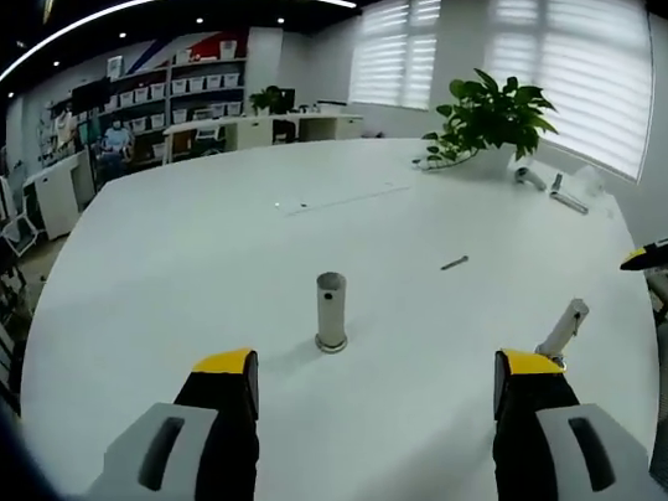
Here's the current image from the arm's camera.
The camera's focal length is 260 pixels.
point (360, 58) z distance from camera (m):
3.31
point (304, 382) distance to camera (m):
0.17
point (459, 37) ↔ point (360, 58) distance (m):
1.82
